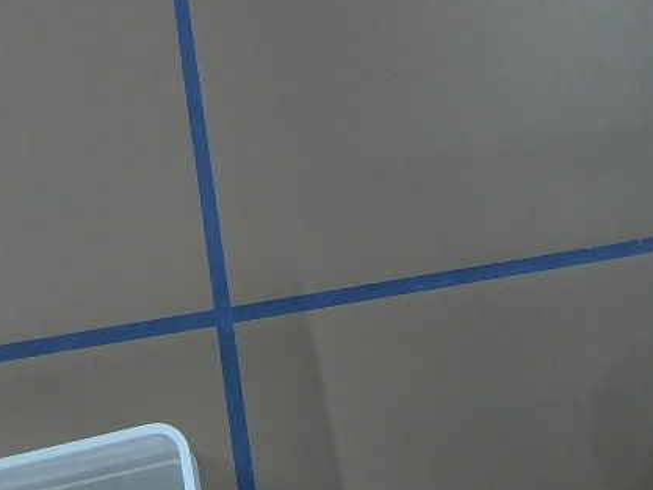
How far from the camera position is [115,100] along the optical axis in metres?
0.47

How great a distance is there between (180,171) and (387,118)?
0.453 feet

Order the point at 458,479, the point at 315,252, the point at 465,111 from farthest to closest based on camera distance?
the point at 465,111
the point at 315,252
the point at 458,479

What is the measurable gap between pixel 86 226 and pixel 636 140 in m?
0.36

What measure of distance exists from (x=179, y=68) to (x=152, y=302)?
0.16 metres

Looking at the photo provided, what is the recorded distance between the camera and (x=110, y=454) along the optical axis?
40.0cm

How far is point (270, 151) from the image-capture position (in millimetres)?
465

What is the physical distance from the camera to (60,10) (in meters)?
0.48

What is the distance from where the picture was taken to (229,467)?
1.359ft

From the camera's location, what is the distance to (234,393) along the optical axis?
425mm

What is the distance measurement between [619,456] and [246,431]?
0.712 feet

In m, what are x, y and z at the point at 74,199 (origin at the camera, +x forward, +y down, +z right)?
(0.449, -0.028, -0.156)

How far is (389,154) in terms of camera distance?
469 mm

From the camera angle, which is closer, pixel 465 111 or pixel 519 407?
pixel 519 407

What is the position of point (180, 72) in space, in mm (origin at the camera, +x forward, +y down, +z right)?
(476, -113, -96)

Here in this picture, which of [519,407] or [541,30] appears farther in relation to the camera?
[541,30]

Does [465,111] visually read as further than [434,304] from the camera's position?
Yes

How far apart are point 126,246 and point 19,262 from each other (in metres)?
0.06

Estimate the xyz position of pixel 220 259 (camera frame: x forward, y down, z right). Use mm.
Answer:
(445, 9, -65)

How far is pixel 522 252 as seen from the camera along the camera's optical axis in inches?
18.00

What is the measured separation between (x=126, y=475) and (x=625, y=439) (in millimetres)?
288

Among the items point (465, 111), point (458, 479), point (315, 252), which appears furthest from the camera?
point (465, 111)

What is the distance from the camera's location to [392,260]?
0.45m
